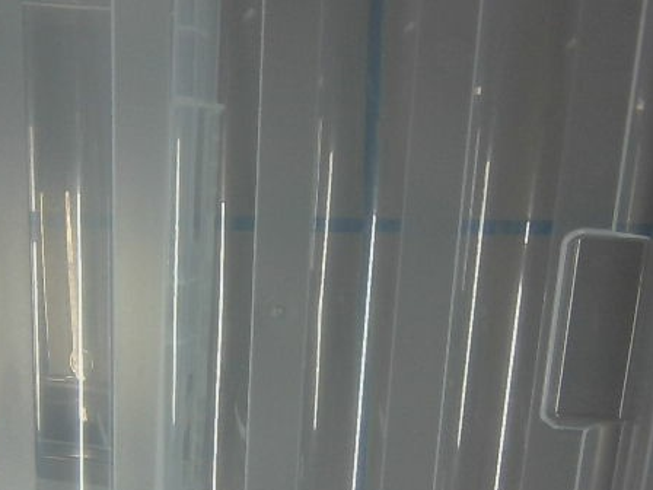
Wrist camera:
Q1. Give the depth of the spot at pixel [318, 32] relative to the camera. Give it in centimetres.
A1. The camera is 45 centimetres from the spot at pixel [318, 32].

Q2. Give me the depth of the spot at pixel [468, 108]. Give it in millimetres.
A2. 451 millimetres from the camera.

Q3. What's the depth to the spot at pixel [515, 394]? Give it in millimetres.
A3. It's roughly 481 millimetres from the lens.

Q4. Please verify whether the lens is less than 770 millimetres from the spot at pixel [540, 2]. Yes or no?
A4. Yes

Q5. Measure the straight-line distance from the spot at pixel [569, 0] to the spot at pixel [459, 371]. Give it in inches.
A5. Roughly 10 inches.

